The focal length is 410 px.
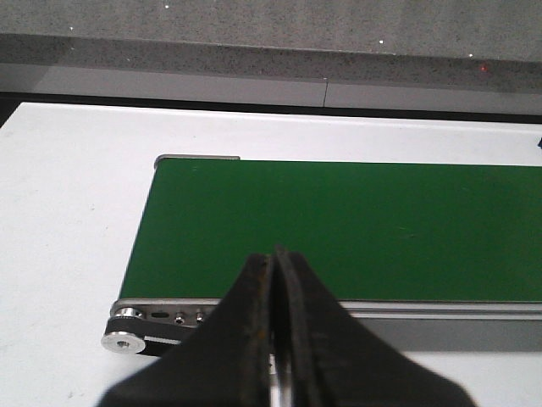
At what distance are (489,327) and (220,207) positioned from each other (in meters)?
0.248

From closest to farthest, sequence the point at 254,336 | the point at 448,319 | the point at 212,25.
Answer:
the point at 254,336 < the point at 448,319 < the point at 212,25

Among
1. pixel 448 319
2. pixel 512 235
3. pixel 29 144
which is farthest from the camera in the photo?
pixel 29 144

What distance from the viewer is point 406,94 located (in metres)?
0.564

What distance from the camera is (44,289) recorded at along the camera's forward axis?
1.187 ft

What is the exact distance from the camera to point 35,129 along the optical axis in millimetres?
527

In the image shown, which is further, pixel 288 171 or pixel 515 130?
pixel 515 130

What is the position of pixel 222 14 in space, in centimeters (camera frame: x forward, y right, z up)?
(57.6, -6.8, 23.4)

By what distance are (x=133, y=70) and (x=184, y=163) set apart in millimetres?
222

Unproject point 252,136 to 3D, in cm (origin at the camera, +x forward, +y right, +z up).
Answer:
(54.0, -2.5, 6.3)

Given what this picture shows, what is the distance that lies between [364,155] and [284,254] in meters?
0.424

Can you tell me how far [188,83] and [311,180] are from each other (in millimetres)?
262

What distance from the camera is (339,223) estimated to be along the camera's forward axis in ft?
1.129

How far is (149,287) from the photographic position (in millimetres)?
293

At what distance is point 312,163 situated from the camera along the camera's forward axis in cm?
39.8

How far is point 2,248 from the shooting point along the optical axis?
39.0 cm

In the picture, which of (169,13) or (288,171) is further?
(169,13)

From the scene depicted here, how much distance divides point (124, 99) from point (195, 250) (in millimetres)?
338

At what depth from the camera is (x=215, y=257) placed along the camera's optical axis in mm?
315

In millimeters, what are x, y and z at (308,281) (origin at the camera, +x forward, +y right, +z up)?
(98, 9, -23)

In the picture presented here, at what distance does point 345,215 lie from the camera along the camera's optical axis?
1.150ft

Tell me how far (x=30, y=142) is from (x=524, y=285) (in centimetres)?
53.2

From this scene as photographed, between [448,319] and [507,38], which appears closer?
[448,319]
